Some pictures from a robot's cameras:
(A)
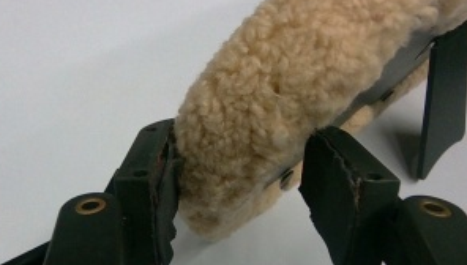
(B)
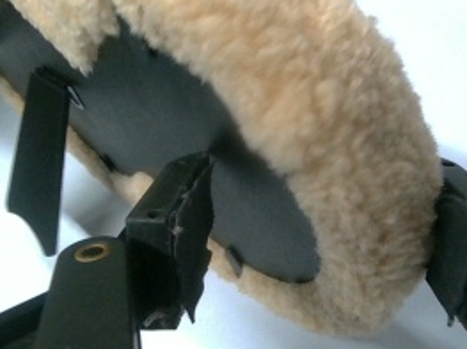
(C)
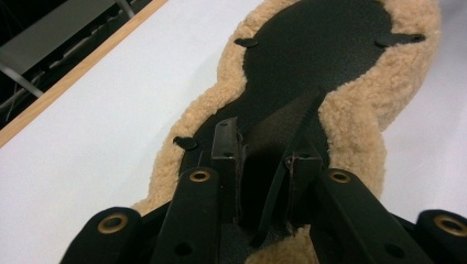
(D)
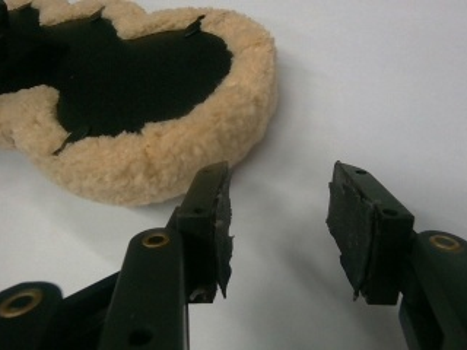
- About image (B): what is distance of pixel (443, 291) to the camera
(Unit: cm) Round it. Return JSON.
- {"estimate_cm": 8}
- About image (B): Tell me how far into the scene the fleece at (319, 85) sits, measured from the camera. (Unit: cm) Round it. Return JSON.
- {"estimate_cm": 6}
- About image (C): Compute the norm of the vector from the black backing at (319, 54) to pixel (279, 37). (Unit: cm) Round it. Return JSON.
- {"estimate_cm": 4}
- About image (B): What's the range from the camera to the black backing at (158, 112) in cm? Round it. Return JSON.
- {"estimate_cm": 12}
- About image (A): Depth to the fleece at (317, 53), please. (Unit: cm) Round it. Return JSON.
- {"estimate_cm": 9}
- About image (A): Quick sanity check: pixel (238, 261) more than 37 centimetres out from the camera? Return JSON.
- {"estimate": false}
